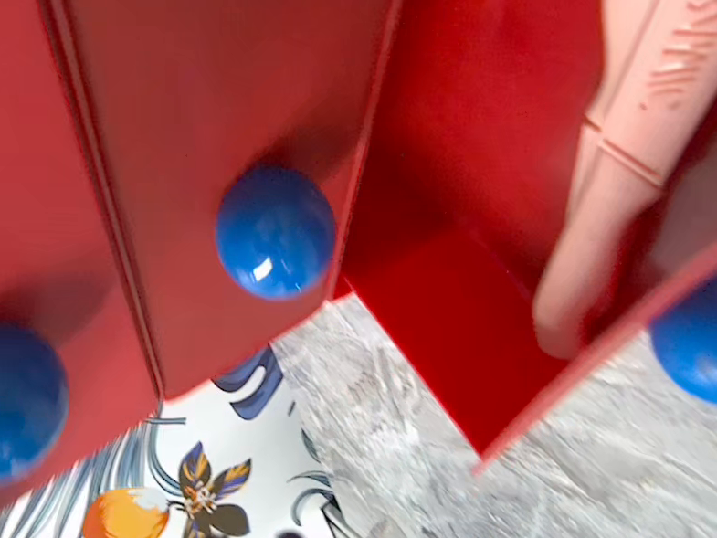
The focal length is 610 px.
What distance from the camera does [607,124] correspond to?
177 millimetres

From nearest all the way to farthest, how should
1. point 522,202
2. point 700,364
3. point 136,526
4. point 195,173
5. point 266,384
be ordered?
1. point 195,173
2. point 700,364
3. point 522,202
4. point 136,526
5. point 266,384

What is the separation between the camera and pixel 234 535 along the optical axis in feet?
2.216

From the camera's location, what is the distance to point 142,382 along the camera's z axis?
0.187 meters

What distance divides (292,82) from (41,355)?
77 mm

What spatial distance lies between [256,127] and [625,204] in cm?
11.1

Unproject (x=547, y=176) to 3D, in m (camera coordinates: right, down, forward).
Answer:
(0.062, -0.030, 0.220)

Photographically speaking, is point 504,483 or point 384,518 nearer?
point 504,483

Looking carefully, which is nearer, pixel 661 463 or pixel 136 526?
pixel 661 463

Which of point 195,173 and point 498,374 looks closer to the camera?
point 195,173

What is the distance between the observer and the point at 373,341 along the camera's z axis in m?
0.420

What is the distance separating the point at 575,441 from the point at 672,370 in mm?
137

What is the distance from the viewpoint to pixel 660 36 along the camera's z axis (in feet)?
0.502

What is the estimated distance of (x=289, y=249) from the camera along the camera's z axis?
14.7 centimetres

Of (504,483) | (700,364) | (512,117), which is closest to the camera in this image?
(700,364)

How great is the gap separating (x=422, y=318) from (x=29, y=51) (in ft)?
0.631

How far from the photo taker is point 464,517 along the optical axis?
0.421 m

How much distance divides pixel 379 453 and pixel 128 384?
13.74 inches

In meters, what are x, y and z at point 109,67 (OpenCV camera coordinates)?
(-0.042, -0.031, 0.095)

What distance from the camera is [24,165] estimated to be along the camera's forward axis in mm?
96

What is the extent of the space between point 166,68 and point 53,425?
7.4 centimetres

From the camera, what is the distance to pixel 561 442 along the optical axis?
30.0cm

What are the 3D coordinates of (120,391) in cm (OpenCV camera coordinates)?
(-7.4, 3.5, 18.1)
